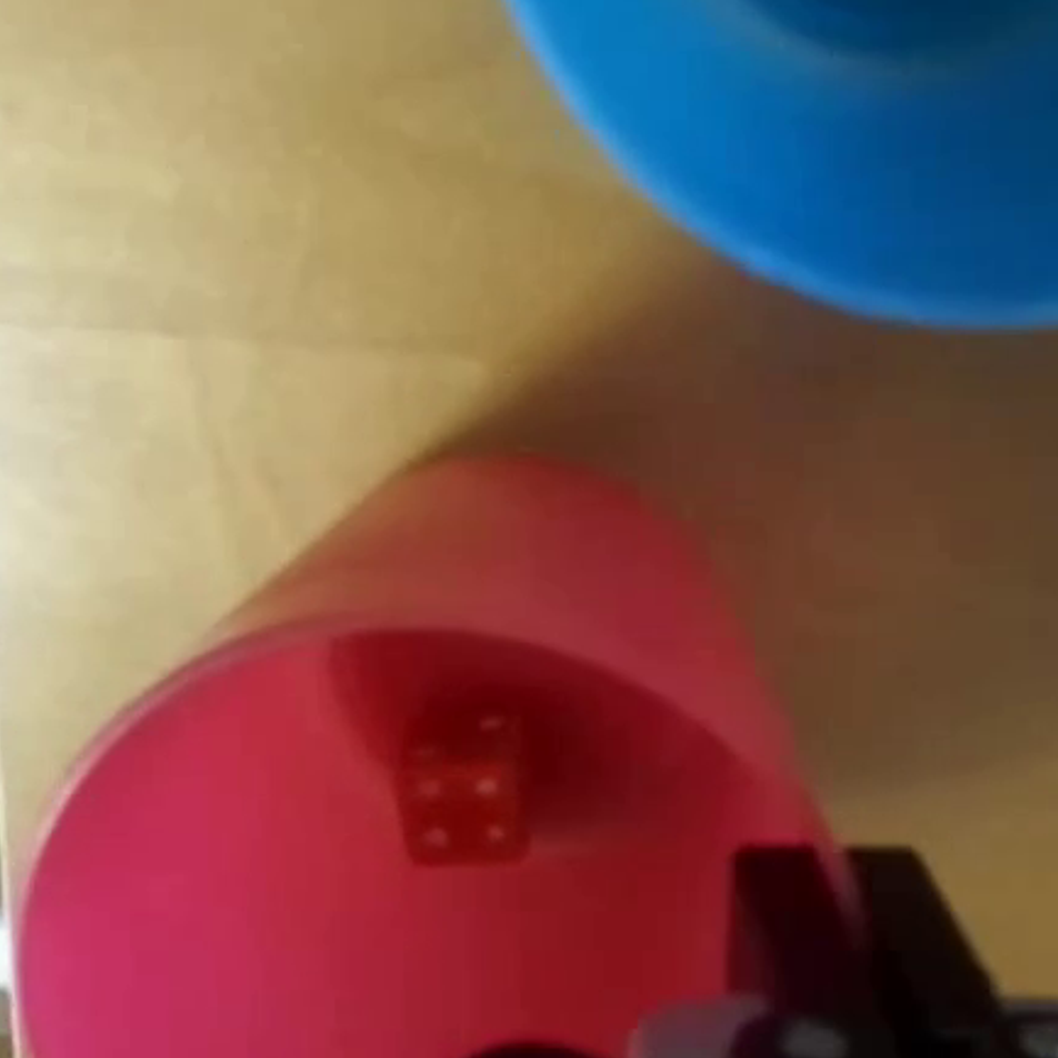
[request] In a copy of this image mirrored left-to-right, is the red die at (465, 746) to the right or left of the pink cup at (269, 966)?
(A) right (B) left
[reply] B
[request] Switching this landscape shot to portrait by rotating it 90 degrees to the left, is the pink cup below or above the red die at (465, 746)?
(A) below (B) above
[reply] A
